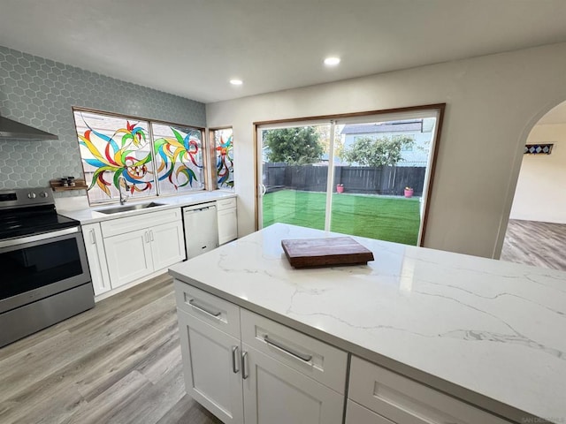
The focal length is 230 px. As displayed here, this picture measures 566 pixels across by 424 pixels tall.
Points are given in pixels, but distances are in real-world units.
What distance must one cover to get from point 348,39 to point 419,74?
1.06 m

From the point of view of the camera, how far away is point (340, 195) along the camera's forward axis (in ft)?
10.8

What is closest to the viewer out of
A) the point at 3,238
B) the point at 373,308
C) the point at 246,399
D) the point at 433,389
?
the point at 433,389

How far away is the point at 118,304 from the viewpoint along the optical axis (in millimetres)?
2350

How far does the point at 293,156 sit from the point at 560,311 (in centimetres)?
317

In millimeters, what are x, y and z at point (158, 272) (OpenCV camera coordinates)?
(-1592, 776, 2938)

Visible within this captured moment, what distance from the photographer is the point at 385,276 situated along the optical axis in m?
1.06

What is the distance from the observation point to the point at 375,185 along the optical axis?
3.22 meters

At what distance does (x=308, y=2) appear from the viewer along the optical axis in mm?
1465

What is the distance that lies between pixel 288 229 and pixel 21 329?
232 centimetres

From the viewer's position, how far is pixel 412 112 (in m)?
2.59

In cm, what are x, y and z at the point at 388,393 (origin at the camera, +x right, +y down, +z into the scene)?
(31, 54, 68)

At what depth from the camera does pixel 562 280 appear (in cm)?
103

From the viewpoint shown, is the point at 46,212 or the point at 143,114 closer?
the point at 46,212

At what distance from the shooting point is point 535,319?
0.77m

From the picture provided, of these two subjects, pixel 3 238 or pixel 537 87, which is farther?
pixel 537 87

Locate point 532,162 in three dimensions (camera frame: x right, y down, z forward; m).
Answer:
(5.91, -1.16, 5.43)

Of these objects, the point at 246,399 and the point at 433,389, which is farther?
the point at 246,399

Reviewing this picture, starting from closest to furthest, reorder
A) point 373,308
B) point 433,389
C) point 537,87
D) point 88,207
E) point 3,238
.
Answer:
point 433,389, point 373,308, point 3,238, point 537,87, point 88,207

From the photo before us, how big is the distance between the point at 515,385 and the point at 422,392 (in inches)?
8.0

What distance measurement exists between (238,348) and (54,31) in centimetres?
264

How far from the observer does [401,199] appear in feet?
10.4

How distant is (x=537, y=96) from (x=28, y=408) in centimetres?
444
